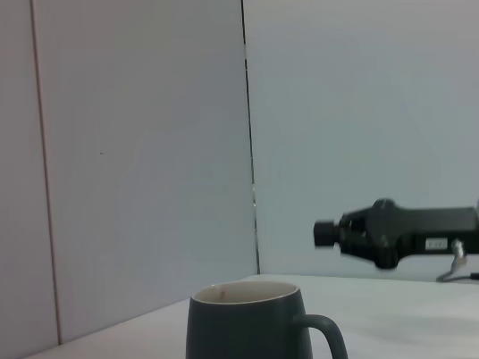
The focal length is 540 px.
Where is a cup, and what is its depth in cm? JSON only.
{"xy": [248, 348], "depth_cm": 35.6}
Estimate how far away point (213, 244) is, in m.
0.81
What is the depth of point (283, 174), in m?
0.88
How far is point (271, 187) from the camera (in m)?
0.89
